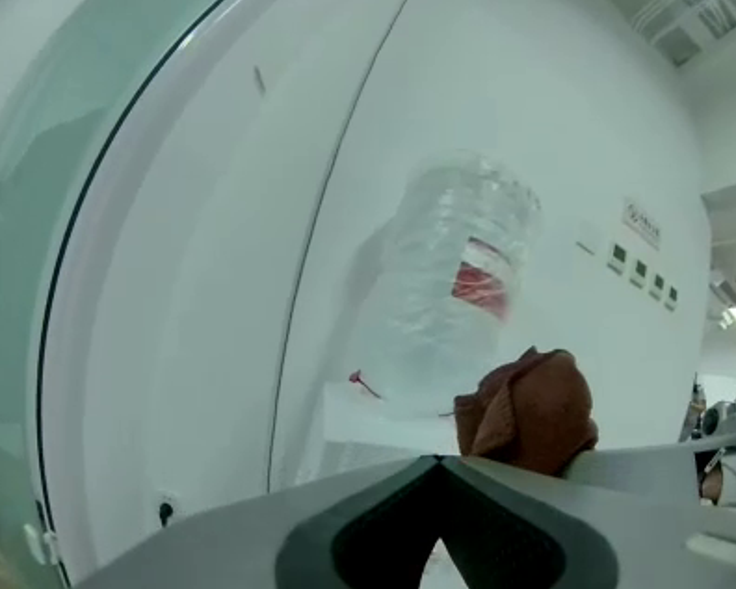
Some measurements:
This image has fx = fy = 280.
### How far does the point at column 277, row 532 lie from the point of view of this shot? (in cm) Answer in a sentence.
Along the camera's viewing axis, the point at column 277, row 532 is 5.6 cm out.

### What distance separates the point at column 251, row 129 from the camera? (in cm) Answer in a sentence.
Relative to the camera, the point at column 251, row 129 sits at a depth of 63.6 cm.

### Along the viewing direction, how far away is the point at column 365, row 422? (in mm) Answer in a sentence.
Relative to the camera, the point at column 365, row 422 sits at a depth of 371 mm.

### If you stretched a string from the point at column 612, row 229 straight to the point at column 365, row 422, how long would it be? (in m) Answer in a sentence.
Between the point at column 612, row 229 and the point at column 365, row 422, the distance is 0.947 m.

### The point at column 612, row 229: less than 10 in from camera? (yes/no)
no

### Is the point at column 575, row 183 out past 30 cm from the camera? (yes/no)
yes

